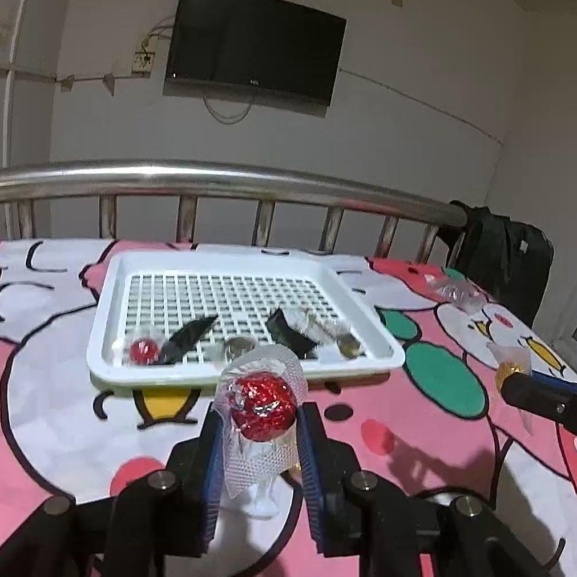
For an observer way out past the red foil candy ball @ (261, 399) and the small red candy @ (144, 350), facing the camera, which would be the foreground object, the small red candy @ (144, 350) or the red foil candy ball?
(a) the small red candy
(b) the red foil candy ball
(a) the small red candy
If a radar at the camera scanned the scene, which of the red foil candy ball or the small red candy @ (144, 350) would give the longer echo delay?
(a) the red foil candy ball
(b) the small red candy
(b) the small red candy
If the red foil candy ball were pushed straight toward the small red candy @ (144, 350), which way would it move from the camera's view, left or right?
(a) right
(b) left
(b) left
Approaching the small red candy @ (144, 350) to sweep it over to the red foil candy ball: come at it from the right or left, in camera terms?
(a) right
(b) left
(b) left
